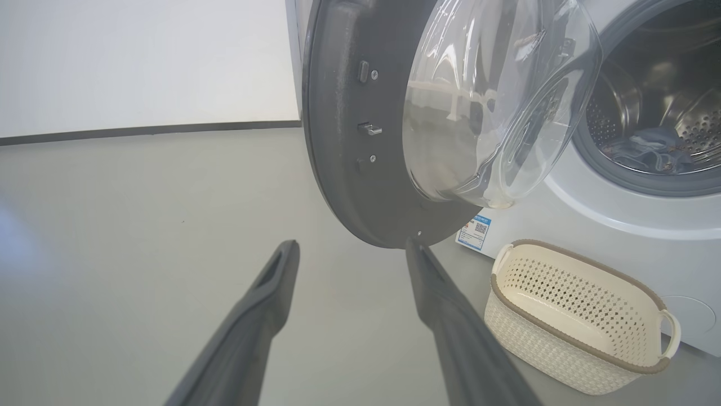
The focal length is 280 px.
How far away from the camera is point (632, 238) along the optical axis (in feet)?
1.551

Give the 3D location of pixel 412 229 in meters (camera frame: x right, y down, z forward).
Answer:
(0.067, 0.042, 0.358)

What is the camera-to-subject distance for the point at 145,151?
50.06 inches

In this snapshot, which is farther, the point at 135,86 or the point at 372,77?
the point at 135,86

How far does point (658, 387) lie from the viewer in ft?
1.428

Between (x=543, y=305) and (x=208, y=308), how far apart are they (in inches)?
28.10

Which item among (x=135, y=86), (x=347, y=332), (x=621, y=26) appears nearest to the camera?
(x=621, y=26)

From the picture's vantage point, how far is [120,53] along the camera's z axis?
3.893 ft

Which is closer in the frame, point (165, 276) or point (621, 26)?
point (621, 26)

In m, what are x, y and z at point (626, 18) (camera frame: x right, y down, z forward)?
(0.379, -0.255, 0.369)

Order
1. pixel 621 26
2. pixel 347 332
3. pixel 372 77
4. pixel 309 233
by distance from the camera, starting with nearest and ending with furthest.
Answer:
pixel 372 77
pixel 621 26
pixel 347 332
pixel 309 233

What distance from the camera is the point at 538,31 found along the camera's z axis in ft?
0.833

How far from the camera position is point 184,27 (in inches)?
46.38

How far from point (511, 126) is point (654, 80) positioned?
0.657 metres

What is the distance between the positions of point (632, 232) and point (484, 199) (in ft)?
1.268

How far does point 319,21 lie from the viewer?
0.202 meters

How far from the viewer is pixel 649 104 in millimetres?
617

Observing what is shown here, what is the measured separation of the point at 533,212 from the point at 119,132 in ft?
6.051

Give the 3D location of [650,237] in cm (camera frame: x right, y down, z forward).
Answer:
(50.1, 6.8, 45.6)

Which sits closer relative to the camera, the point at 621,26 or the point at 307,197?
the point at 621,26

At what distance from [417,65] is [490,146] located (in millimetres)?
105

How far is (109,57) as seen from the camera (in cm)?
118.8

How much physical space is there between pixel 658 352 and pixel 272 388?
60.6 centimetres
